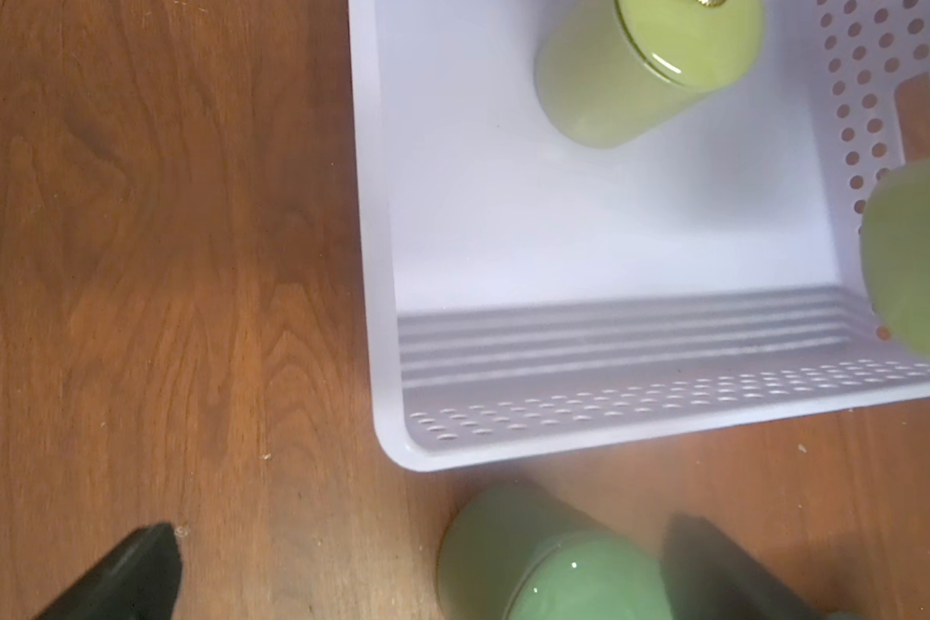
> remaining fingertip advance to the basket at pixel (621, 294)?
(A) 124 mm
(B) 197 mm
(B)
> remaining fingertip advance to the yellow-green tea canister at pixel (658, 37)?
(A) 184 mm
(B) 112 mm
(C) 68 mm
(A)
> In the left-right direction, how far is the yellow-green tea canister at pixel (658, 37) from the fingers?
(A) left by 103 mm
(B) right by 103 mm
(B)
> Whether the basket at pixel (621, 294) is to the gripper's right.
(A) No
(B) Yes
(B)
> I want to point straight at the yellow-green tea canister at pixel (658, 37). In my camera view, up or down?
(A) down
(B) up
(B)
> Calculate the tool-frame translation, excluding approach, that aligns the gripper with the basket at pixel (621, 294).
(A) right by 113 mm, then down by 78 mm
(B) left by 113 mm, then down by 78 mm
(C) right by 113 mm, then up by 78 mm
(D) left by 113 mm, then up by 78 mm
(A)
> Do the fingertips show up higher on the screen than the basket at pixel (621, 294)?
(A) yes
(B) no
(B)
